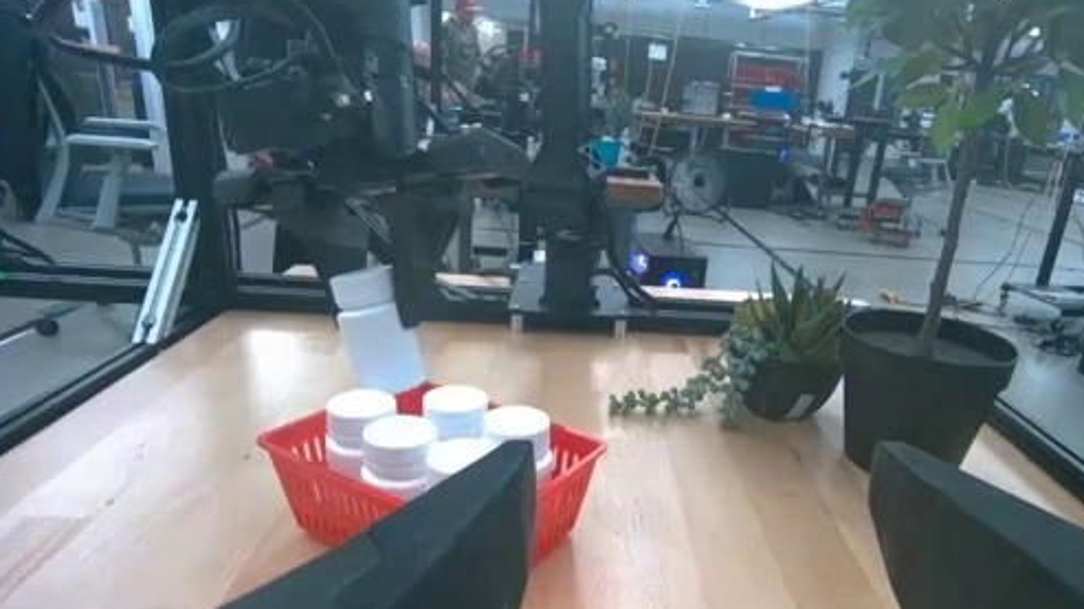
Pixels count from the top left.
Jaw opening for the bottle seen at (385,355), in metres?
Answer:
Probably around 0.031 m.
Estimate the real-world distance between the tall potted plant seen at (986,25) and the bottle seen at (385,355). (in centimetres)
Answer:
approx 38.3 cm
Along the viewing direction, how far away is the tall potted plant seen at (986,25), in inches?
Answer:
Roughly 15.5 in from the viewpoint.
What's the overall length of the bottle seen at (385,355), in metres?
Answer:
About 0.071 m, I think.
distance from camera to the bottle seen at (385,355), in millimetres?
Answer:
The bottle seen at (385,355) sits about 398 mm away.
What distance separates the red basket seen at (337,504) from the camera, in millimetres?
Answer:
I'd say 351 mm.
